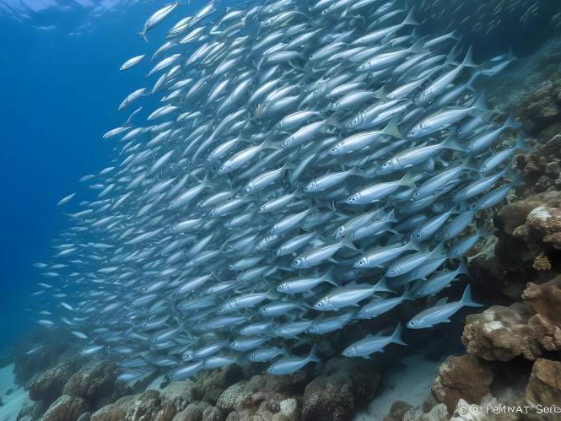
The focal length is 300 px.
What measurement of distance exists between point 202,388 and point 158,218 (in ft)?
18.3

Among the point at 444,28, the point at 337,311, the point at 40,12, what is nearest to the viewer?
the point at 337,311

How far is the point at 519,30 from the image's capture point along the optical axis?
1313 cm

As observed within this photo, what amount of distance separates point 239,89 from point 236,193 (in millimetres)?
2554

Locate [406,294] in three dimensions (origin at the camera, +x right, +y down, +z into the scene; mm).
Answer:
(1821, 1222, 4427)

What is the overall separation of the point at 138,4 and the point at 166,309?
44101 millimetres

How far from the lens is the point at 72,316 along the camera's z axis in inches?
866

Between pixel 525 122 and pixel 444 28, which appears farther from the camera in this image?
pixel 444 28

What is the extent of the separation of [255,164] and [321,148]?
1567 mm

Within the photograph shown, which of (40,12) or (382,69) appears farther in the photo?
(40,12)

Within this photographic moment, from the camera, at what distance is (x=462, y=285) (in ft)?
16.3

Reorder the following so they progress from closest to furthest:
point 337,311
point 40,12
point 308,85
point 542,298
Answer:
1. point 542,298
2. point 337,311
3. point 308,85
4. point 40,12

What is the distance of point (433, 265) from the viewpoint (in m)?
4.33

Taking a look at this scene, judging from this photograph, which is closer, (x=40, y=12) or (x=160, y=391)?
(x=160, y=391)

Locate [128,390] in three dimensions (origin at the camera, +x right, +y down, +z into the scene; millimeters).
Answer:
(-4470, 5283, 8874)

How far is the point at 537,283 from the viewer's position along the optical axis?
10.8 ft

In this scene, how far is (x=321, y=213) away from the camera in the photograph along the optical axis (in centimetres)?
582

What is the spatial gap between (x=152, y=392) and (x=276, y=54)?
7.95m

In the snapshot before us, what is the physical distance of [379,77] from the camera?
6.68 meters

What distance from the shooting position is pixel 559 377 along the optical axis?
86.2 inches

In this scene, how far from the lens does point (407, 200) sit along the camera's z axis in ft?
16.6

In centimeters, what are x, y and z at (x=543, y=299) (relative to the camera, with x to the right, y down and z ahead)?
(226, 76, 264)

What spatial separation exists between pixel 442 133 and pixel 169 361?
8440mm
